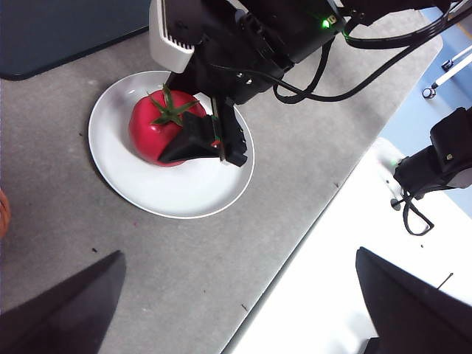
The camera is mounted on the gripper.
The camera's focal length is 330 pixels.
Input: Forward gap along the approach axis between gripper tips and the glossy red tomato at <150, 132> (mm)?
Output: Around 218 millimeters
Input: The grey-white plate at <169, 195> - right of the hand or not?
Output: No
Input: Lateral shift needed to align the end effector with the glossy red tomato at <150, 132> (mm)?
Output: 91 millimeters to the left
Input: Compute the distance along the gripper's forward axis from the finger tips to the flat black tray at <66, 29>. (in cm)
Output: Around 32.0 centimeters
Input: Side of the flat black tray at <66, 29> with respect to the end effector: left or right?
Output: Left
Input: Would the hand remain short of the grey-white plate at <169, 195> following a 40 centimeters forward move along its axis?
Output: No
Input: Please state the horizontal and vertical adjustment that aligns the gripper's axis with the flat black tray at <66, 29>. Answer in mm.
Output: 203 millimeters to the left, 95 millimeters up
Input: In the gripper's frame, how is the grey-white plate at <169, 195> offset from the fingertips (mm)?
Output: 78 millimeters to the left, 74 millimeters down, 227 millimeters forward
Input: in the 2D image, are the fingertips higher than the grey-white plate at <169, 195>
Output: No
